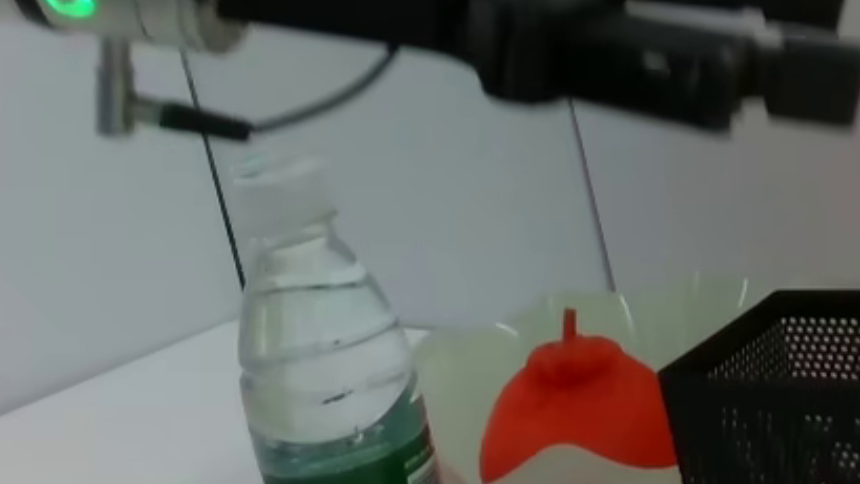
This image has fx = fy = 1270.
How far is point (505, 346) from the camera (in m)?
0.620
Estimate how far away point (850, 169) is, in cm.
56.8
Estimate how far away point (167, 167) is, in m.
0.986
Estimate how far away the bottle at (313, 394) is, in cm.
41.8
